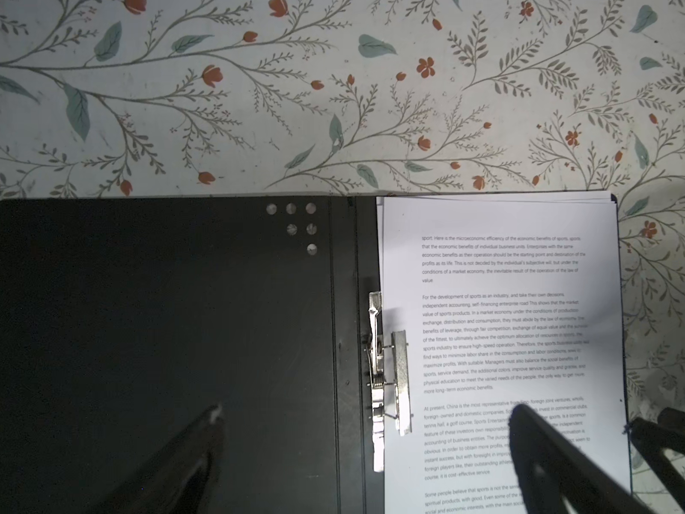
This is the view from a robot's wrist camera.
1. In the actual world, the spot at (621, 175) is how far from the spot at (66, 350)?
466 millimetres.
2. Farther one, the spot at (592, 483) or the spot at (104, 189)?
The spot at (104, 189).
3. need distance the spot at (139, 276) to the spot at (156, 54)
158 millimetres.
4. For the log: distance between the spot at (104, 189) and the spot at (592, 483)?
300 millimetres.
